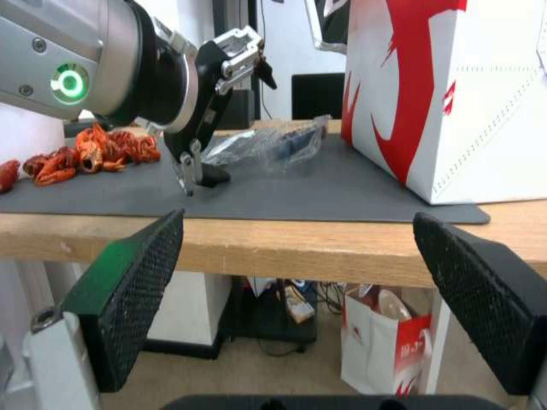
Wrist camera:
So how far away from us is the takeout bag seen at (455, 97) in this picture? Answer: About 0.246 m
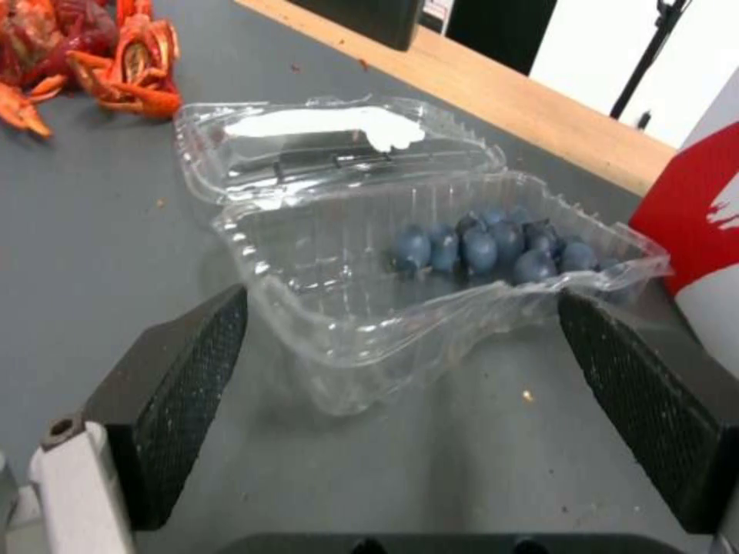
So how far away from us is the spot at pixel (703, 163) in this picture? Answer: About 0.239 m
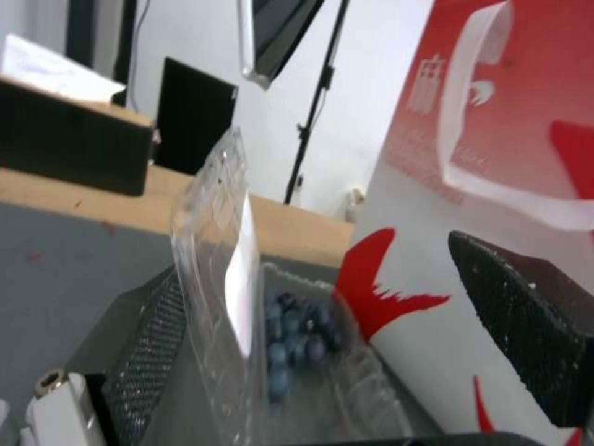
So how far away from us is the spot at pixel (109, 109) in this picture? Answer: About 0.384 m
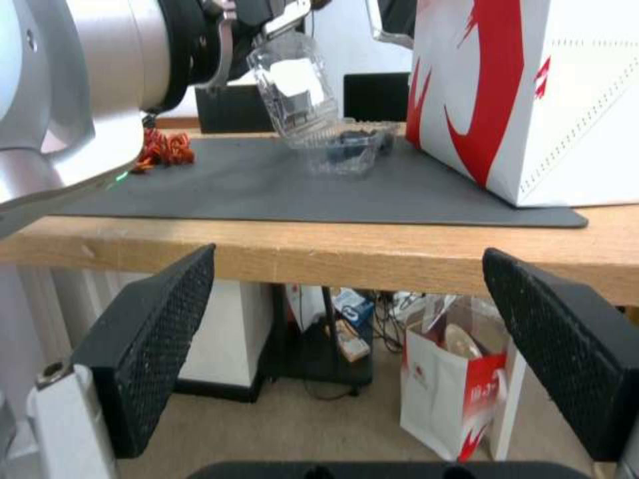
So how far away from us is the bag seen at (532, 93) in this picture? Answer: About 0.247 m
